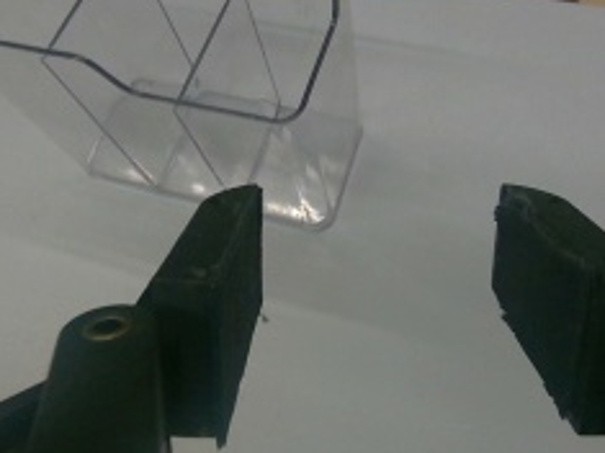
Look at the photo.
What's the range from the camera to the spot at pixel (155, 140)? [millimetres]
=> About 224 millimetres.
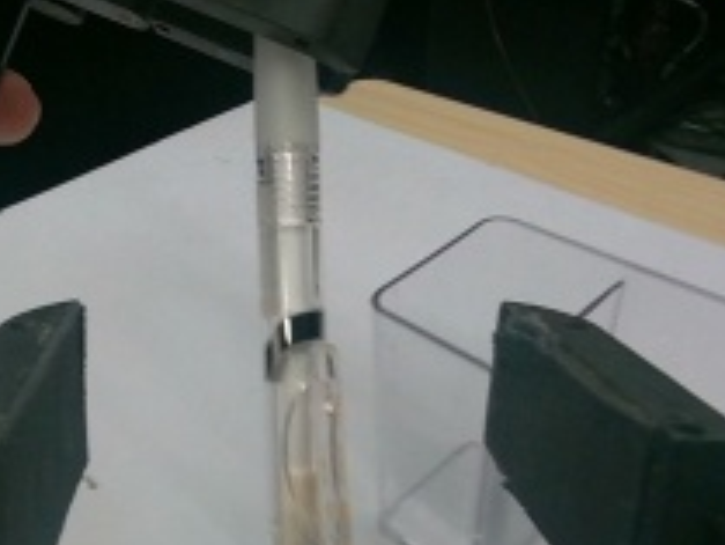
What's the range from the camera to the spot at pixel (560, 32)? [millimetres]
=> About 1505 millimetres.
